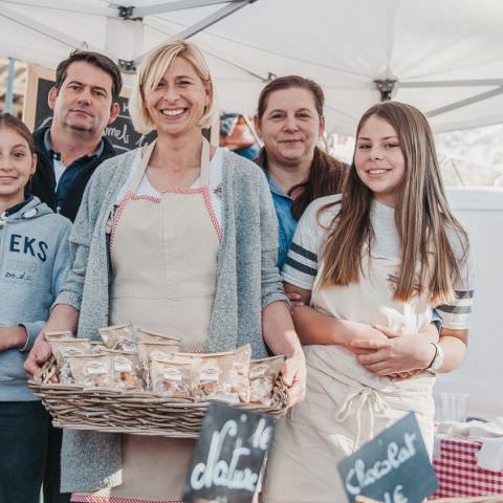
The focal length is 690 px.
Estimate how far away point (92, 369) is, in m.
1.424
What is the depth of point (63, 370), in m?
1.501
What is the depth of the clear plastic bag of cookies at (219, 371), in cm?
142.1
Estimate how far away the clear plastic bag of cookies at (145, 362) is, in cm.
147.2
